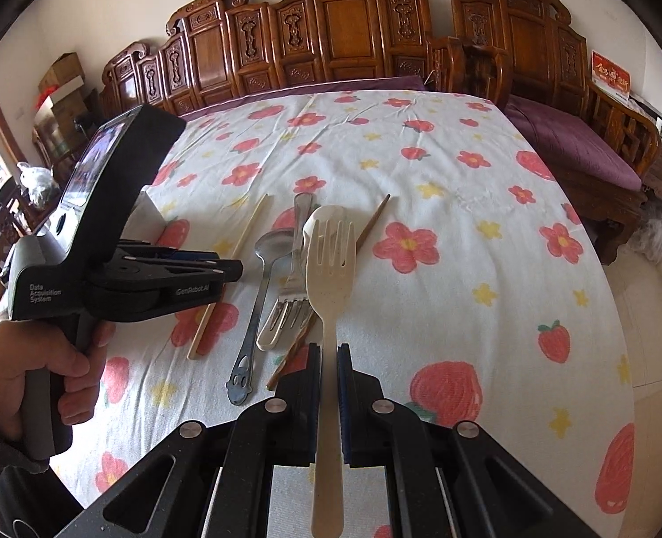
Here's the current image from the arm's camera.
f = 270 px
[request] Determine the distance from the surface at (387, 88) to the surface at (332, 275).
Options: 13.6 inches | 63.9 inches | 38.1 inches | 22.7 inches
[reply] 38.1 inches
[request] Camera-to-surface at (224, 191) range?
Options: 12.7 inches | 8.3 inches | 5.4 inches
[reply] 12.7 inches
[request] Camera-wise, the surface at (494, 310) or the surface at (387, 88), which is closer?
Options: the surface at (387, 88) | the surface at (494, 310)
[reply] the surface at (494, 310)
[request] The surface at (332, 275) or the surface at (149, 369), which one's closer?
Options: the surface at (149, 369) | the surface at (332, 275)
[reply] the surface at (332, 275)
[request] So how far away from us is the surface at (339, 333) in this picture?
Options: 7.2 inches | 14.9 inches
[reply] 7.2 inches
